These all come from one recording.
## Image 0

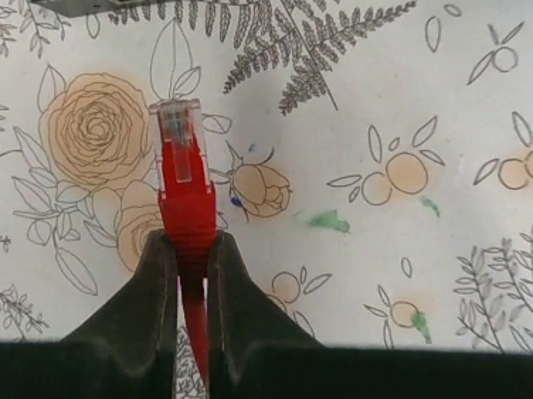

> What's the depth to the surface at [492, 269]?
172 millimeters
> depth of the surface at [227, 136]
175 millimeters
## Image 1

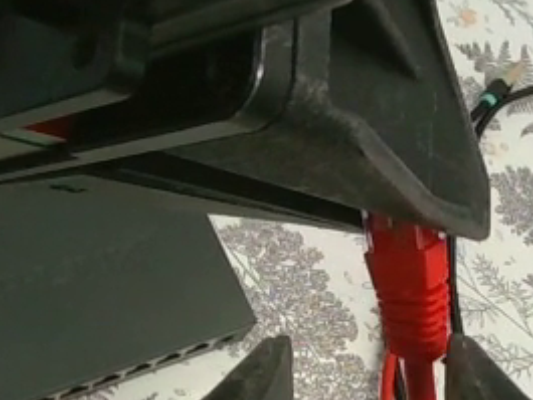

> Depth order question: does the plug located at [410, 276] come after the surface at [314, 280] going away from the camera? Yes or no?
no
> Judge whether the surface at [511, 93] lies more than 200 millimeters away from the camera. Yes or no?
yes
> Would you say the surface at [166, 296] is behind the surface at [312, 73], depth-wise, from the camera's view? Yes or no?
yes
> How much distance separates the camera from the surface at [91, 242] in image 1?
369 millimeters
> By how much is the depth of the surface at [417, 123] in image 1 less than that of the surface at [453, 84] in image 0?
39 millimeters
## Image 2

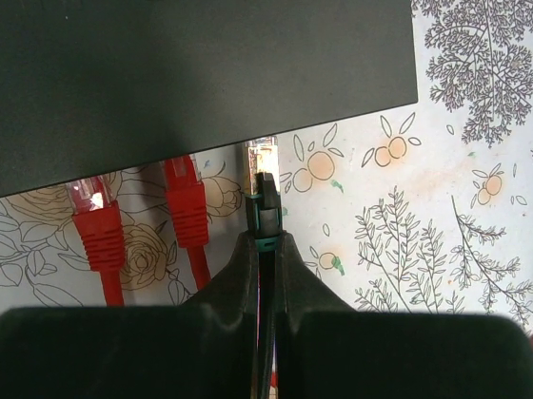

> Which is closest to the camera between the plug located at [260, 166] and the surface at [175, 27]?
the surface at [175, 27]
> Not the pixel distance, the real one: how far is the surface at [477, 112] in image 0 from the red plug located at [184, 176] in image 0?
90 millimeters
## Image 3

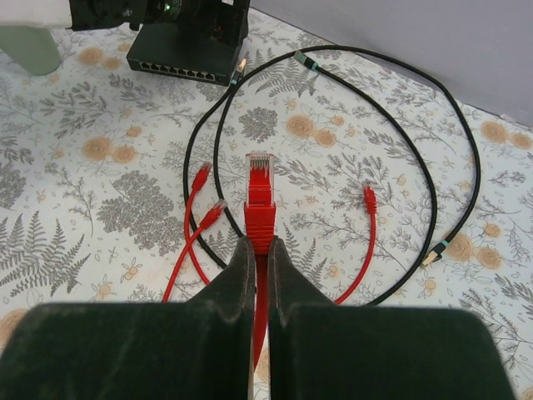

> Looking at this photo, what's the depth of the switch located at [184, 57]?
495 millimeters
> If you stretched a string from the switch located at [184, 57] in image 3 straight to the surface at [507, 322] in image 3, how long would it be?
554 millimeters
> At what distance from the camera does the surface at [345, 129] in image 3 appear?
477 millimeters
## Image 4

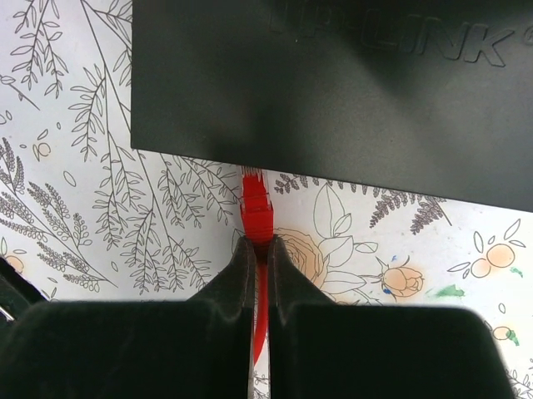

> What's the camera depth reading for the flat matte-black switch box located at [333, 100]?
105 millimeters
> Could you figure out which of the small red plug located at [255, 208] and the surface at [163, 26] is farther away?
the small red plug located at [255, 208]
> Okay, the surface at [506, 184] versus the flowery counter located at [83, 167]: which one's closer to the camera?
the surface at [506, 184]
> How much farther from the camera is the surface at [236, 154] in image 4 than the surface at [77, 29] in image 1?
39 millimeters
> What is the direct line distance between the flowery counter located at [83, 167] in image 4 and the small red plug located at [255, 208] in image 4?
82 millimeters
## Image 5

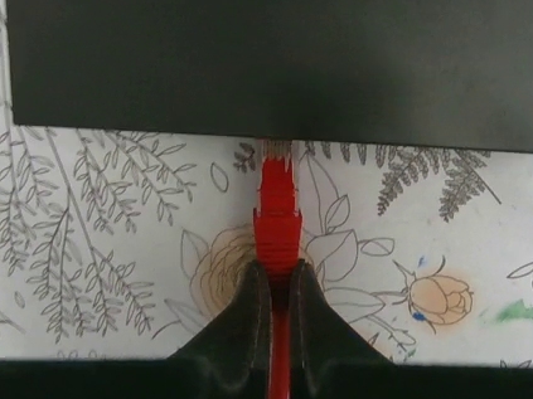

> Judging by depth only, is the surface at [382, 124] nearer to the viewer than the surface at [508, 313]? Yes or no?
yes
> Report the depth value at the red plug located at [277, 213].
132 millimeters
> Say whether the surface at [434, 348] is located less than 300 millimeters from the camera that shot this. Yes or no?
yes
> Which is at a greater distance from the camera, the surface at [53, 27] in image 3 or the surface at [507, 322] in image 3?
the surface at [507, 322] in image 3
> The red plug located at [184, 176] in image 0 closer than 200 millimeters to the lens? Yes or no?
yes
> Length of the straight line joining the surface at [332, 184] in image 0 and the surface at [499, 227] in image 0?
49 millimeters
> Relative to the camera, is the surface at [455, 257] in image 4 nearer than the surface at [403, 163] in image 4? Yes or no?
no
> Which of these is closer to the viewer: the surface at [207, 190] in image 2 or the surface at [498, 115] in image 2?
the surface at [207, 190] in image 2
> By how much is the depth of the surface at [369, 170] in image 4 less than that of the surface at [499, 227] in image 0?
59 millimeters
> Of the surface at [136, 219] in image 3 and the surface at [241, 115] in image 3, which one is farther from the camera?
the surface at [241, 115] in image 3
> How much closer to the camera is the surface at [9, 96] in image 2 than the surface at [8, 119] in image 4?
43 millimeters
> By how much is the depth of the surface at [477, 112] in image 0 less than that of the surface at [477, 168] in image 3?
283 millimeters
